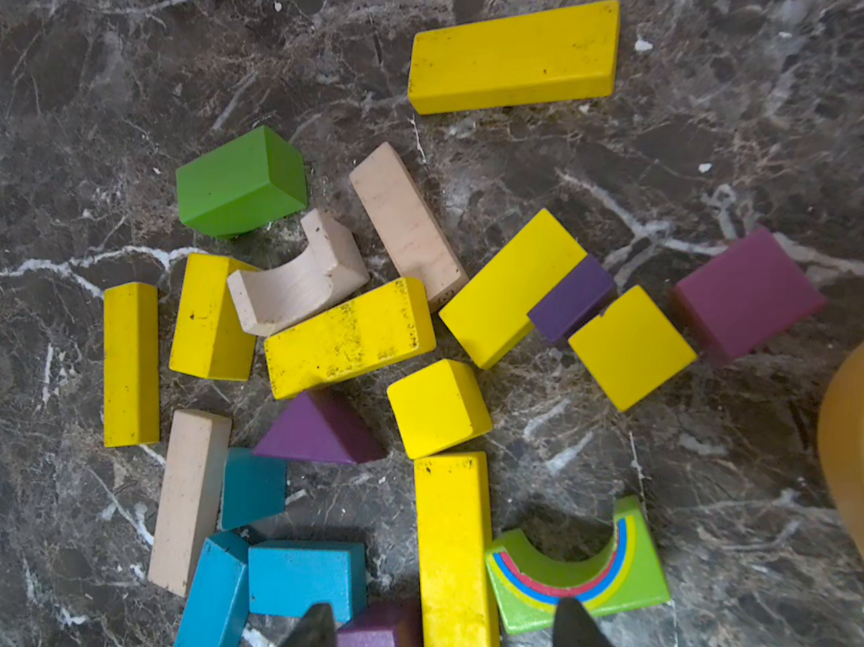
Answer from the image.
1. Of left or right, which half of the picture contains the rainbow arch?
right
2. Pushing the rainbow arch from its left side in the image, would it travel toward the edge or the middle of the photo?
the edge
